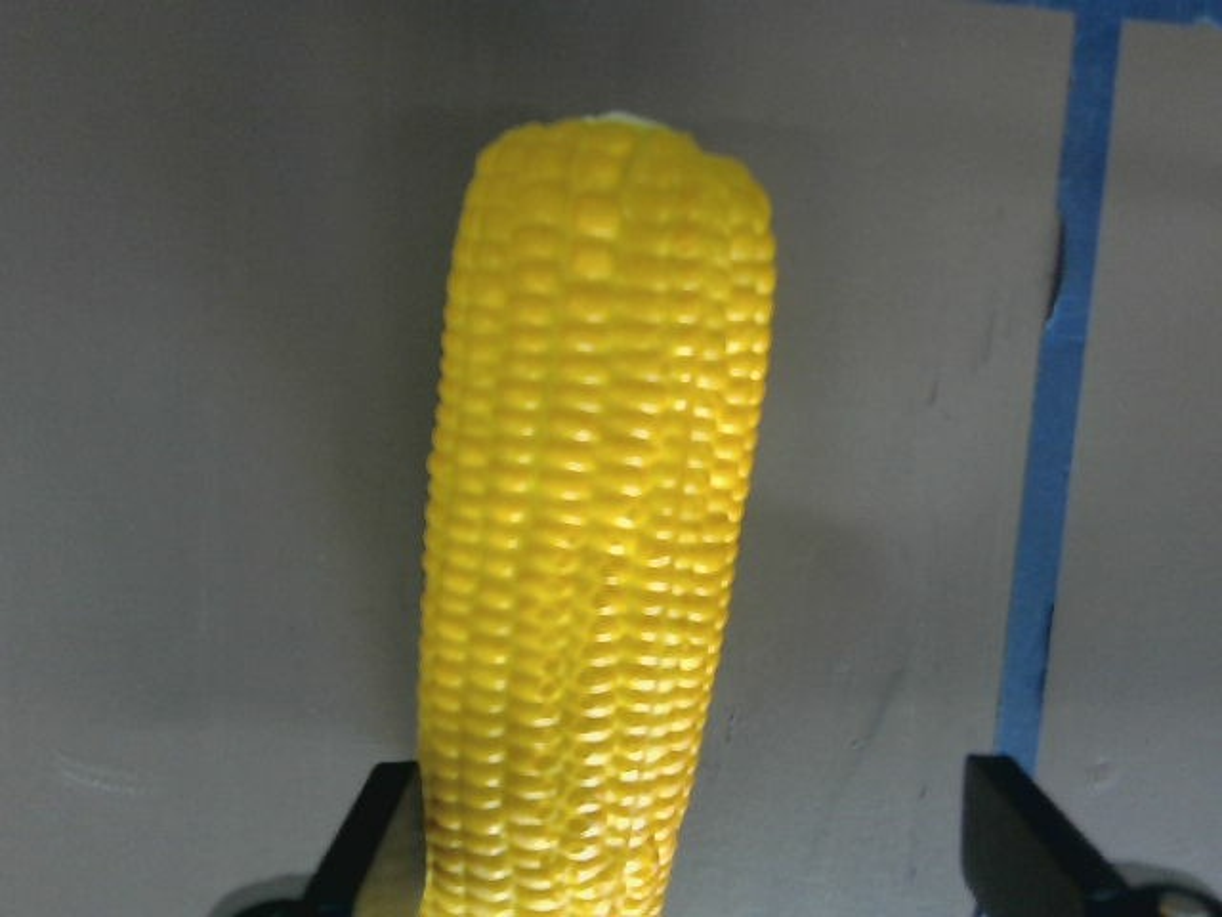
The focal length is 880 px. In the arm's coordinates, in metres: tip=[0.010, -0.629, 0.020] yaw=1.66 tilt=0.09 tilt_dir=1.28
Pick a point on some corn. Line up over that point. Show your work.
Corn: at (608, 310)
Going straight down, the gripper lands at: (684, 778)
Gap right in the picture ≈ -0.015 m
Gap up in the picture ≈ 0.084 m
Picture right, in the arm's axes = (cos(yaw), sin(yaw)) = (cos(1.66), sin(1.66)) = (-0.089, 0.996)
Picture up, in the arm's axes = (-sin(yaw), cos(yaw)) = (-0.996, -0.089)
Move = gap right * picture right + gap up * picture up = -0.015 * (-0.089, 0.996) + 0.084 * (-0.996, -0.089) = (-0.082, -0.022) m
Goal = tip + move = (0.010, -0.629) + (-0.082, -0.022) = (-0.072, -0.651) m
Length of the move = sqrt((-0.082)^2 + (-0.022)^2) = 0.085 m
Lined up to begin with (within 0.02 m)? 0.085 >= 0.02, so no
